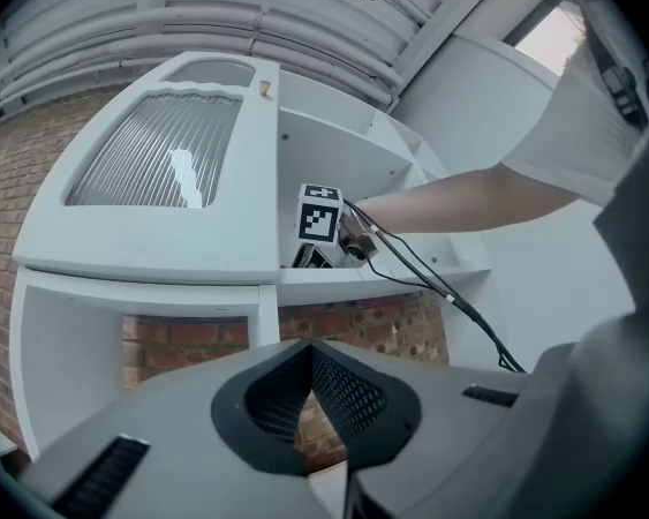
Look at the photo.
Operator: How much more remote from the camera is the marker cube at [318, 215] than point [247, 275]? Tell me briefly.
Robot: Relative to point [247, 275], the marker cube at [318, 215] is further back by 10.5 cm.
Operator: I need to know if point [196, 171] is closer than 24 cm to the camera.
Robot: Yes
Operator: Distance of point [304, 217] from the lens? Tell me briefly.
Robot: Measured from the camera, point [304, 217] is 23.3 cm away.
